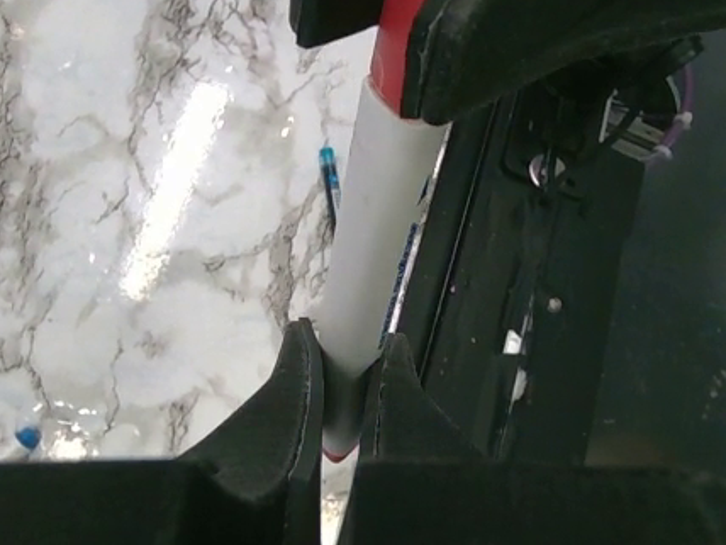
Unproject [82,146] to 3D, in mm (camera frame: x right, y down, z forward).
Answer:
(-173, -78, 413)

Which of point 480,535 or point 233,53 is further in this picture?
point 233,53

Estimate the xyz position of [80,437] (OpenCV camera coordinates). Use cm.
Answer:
(-15.9, 9.3, 37.9)

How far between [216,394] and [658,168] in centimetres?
37.5

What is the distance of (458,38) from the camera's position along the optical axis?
0.231 feet

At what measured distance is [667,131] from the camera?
52.1 centimetres

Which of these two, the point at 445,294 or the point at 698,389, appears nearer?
the point at 445,294

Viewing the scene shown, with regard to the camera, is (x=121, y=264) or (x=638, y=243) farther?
(x=638, y=243)

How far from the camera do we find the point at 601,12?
93 mm

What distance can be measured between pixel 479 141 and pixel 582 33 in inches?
15.82

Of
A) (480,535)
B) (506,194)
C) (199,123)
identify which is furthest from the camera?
(506,194)

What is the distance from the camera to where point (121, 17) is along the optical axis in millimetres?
436

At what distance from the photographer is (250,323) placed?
0.415m

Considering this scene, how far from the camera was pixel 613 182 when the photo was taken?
1.641 feet

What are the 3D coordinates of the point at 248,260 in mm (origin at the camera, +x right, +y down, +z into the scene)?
(-72, -8, 423)

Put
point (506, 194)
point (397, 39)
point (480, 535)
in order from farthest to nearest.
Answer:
1. point (506, 194)
2. point (397, 39)
3. point (480, 535)

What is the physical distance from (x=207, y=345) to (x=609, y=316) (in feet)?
0.924

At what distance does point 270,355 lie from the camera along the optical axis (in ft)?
1.360

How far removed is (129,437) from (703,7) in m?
0.365

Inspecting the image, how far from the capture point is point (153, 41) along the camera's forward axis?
0.438 metres

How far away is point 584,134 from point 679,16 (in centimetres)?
41.1

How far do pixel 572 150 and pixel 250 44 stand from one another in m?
0.245

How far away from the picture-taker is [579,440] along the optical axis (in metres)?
0.450
